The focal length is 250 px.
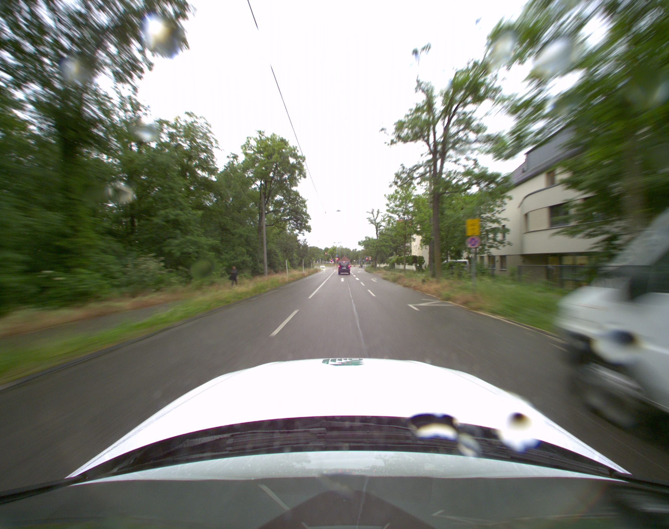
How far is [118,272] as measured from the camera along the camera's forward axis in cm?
1651

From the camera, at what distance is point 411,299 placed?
11.1 meters

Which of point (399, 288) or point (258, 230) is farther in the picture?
point (258, 230)

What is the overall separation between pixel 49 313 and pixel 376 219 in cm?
4130

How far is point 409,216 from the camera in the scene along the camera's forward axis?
859 inches

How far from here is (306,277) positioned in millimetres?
31915

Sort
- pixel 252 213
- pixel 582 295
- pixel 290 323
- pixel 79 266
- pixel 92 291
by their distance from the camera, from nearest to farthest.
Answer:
pixel 582 295 < pixel 290 323 < pixel 92 291 < pixel 79 266 < pixel 252 213

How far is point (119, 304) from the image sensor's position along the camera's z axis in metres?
10.3

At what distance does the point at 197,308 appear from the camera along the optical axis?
9141 mm

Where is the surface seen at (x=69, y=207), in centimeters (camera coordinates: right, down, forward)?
(-1237, -251, 1147)

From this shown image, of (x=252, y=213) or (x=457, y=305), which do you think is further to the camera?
(x=252, y=213)

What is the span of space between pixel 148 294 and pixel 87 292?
3.91 metres

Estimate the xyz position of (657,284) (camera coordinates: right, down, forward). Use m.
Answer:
(2.83, 0.19, 2.22)

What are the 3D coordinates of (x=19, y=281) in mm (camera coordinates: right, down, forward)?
(-9990, 566, 7826)

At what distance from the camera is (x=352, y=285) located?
1852cm

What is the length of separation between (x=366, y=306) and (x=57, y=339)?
788 cm

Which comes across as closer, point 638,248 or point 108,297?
point 638,248

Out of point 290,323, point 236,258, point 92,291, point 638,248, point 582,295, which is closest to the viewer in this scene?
point 638,248

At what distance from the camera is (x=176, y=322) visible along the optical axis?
24.2 feet

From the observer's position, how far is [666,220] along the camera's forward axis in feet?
6.79

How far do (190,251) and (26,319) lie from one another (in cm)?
1141

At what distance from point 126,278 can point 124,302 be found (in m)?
4.52

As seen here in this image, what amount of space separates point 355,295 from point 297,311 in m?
4.38
